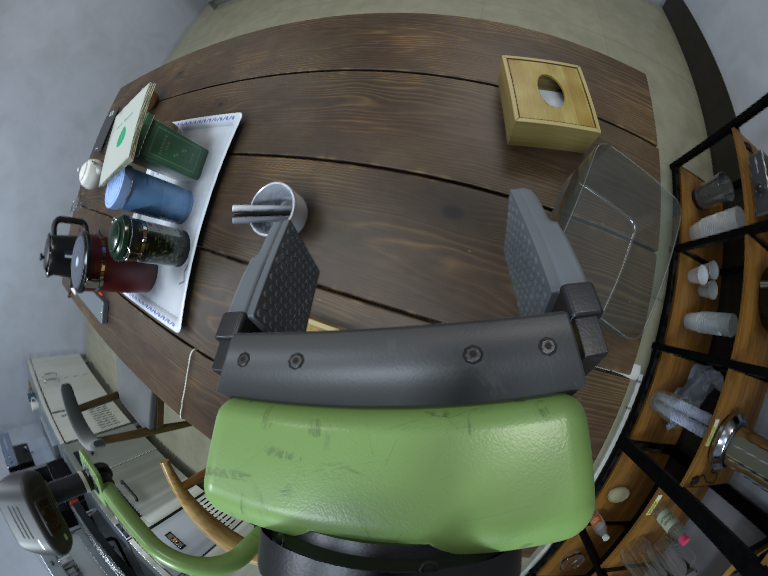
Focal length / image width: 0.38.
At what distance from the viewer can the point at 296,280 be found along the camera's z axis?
126 millimetres

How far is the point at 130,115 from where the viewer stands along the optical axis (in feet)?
1.100

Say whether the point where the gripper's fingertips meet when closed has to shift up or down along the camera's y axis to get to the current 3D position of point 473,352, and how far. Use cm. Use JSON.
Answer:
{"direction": "down", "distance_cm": 3.9}

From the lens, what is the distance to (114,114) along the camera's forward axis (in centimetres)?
70.3

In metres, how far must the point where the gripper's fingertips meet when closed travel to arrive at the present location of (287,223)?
0.052

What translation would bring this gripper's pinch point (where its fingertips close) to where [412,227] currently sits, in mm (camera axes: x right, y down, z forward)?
(34, -64, 288)

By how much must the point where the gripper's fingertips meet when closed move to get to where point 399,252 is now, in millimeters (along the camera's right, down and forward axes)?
(14, -27, 291)

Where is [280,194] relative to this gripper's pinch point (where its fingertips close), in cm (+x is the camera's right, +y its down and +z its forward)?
(-18.0, -13.0, 31.3)

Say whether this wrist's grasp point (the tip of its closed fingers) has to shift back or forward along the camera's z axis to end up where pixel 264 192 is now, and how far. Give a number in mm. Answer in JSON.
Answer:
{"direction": "forward", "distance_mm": 289}

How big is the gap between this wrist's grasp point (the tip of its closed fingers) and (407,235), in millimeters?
295

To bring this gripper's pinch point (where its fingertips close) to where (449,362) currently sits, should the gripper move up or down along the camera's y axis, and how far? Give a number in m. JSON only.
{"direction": "down", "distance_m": 0.041}

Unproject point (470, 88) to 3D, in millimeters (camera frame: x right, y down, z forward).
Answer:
(149, -343, 401)

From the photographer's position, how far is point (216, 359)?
0.085 meters

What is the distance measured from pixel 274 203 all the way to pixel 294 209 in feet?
0.287

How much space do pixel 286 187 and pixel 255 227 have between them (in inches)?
3.09

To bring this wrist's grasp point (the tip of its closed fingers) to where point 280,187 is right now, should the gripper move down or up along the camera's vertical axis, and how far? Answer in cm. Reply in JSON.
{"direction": "up", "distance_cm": 13.4}

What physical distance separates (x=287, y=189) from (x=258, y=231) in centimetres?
8.0

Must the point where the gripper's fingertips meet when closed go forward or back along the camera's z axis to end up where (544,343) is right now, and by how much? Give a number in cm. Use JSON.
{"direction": "back", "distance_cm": 7.1}

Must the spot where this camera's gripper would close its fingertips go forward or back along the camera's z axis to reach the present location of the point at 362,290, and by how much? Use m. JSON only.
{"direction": "forward", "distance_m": 0.302}

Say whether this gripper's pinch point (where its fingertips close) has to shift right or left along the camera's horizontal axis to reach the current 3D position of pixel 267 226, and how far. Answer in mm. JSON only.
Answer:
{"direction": "left", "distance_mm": 203}
